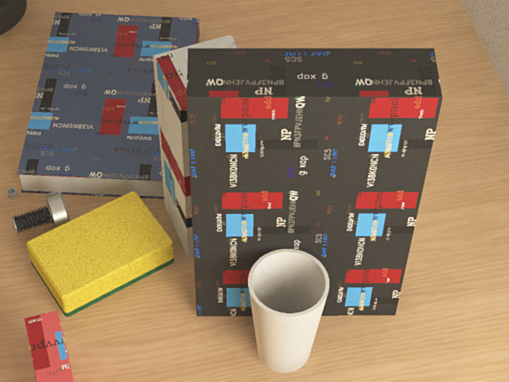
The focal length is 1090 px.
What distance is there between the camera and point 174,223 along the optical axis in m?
1.041

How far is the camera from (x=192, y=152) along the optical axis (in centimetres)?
80.7

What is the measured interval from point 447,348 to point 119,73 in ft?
1.448

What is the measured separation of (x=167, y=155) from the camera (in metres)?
0.975

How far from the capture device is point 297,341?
0.901 metres

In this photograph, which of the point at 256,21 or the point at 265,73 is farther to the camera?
the point at 256,21

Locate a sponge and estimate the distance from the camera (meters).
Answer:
(100, 253), 0.987 meters

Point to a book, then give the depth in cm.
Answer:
[100, 106], 110.7 cm

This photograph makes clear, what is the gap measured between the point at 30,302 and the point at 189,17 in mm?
378

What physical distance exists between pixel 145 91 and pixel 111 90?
0.113 feet

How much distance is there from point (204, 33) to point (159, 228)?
0.302 metres

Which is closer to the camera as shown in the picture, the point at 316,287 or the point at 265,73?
the point at 265,73

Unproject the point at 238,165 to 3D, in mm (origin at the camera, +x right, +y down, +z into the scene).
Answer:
(-12, -19, 819)

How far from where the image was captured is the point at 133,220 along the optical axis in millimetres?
1012

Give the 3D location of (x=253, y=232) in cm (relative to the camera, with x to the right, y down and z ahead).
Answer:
(-0.1, 3.4, 88.6)

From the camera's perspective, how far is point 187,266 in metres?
1.020

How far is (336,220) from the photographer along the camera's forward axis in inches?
34.47

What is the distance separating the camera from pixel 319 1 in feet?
4.114

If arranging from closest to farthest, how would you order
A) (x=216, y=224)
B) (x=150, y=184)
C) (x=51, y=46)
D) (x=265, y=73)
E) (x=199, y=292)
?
(x=265, y=73) < (x=216, y=224) < (x=199, y=292) < (x=150, y=184) < (x=51, y=46)
